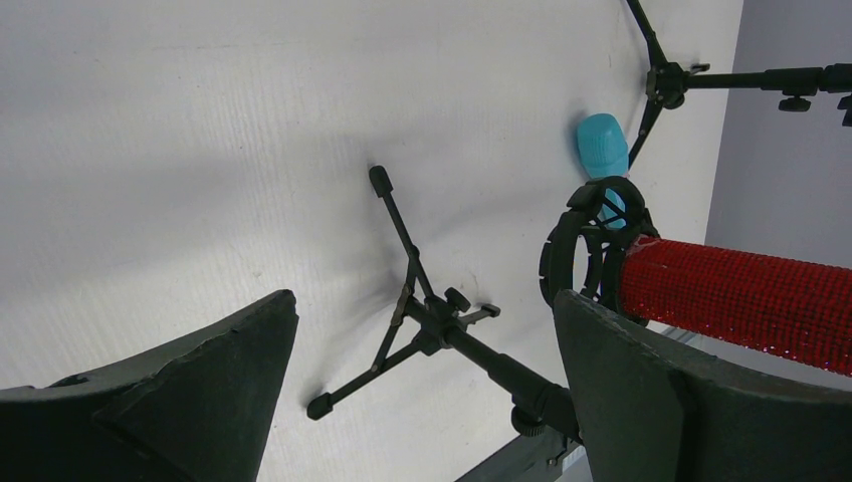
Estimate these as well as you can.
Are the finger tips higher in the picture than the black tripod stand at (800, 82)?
no
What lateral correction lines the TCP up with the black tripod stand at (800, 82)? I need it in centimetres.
32.0 centimetres to the right
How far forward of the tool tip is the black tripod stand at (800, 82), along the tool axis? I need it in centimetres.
about 26.9 centimetres
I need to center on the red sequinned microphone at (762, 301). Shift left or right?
right
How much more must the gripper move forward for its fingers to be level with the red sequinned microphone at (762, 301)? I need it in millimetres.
about 11 millimetres
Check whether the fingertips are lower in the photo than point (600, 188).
yes
